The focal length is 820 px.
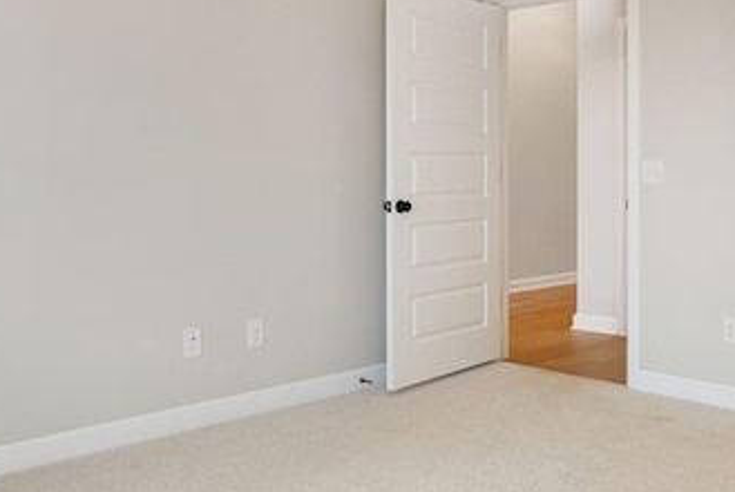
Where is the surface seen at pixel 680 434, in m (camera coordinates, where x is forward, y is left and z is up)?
(3.27, -1.27, -0.77)

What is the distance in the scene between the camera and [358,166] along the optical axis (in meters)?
4.13

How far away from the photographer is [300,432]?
357 centimetres

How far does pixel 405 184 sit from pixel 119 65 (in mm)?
1400

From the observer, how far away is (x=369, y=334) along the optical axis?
4.27 m

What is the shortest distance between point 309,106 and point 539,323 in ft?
8.86

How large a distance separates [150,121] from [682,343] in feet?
8.43

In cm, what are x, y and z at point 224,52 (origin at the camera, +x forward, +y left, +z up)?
(364, 61, 85)

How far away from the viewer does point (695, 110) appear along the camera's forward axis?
3.60m

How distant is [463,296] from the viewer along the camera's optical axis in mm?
4403

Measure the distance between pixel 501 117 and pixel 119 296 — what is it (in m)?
2.21

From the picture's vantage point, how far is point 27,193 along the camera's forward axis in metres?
3.22

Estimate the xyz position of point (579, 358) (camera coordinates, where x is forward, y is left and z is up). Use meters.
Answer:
(4.72, -1.24, -0.66)

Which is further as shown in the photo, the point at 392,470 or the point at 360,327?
the point at 360,327

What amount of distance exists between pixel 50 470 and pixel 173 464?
16.6 inches

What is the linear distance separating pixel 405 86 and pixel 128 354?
5.63ft

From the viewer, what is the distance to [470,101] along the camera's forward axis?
4.32 metres

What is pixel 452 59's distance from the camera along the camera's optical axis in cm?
421

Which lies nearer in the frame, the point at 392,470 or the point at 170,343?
the point at 392,470

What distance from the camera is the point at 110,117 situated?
337cm

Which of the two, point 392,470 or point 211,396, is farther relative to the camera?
point 211,396
